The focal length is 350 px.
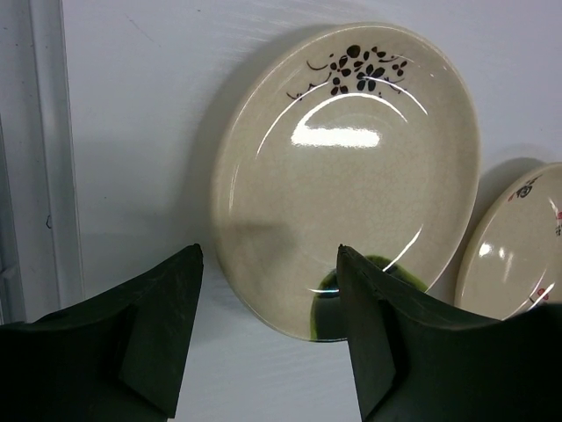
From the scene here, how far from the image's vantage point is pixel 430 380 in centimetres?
6.0

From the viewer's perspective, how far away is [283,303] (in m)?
0.173

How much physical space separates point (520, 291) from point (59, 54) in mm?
331

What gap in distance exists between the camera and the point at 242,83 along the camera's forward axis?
0.141 meters

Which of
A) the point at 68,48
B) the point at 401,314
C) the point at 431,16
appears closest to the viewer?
the point at 401,314

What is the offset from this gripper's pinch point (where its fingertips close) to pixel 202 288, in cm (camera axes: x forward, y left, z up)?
(0.9, 3.1, -1.7)

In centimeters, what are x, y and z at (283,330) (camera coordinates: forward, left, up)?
(16.3, 0.1, -5.6)

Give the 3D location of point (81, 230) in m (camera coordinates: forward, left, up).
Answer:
(0.131, 0.078, -0.007)

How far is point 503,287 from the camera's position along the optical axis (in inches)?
10.35

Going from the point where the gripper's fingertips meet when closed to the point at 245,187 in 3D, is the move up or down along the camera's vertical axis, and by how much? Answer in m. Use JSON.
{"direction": "up", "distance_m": 0.029}

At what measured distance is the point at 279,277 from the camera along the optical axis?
0.174m

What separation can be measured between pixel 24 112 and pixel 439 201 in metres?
0.204

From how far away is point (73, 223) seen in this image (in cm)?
12.9

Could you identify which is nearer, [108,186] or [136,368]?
[136,368]

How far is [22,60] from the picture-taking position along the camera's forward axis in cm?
11.2

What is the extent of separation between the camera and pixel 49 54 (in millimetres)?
113

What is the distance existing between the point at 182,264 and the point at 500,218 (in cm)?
22.0

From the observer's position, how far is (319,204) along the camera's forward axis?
17.2 cm

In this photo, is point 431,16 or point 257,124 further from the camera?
point 431,16

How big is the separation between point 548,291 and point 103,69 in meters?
0.359

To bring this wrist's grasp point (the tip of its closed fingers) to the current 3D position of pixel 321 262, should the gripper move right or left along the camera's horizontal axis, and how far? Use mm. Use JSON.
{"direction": "right", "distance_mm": 27}

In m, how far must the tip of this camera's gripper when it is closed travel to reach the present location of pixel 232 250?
0.016

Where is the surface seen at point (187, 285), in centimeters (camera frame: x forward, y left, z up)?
(12.9, 3.6, -2.8)

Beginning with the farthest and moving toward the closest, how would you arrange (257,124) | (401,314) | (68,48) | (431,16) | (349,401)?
(349,401) → (431,16) → (257,124) → (68,48) → (401,314)

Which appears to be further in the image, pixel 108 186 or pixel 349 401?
pixel 349 401

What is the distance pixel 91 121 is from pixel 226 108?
50mm

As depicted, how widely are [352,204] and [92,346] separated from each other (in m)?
0.140
